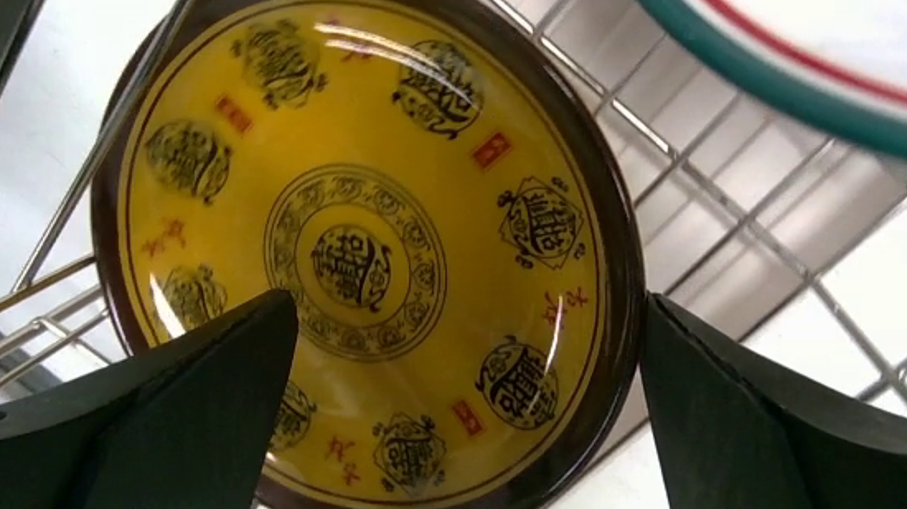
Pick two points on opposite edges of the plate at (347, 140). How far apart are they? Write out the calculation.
True size ≈ 14.4 cm
Edges: (183, 26), (574, 476)
Size in pixels = √((574 - 183)² + (476 - 26)²) = 596 px
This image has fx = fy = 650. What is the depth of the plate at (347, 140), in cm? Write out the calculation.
Distance from the camera = focal length × true size / size in pixels = 650 × 14.4 / 596 = 15.7 cm
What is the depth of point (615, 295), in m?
0.147
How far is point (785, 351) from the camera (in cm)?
24.3
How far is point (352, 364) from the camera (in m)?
0.172
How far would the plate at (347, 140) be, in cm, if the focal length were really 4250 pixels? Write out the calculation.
Distance from the camera = focal length × true size / size in pixels = 4250 × 14.4 / 596 = 102.7 cm
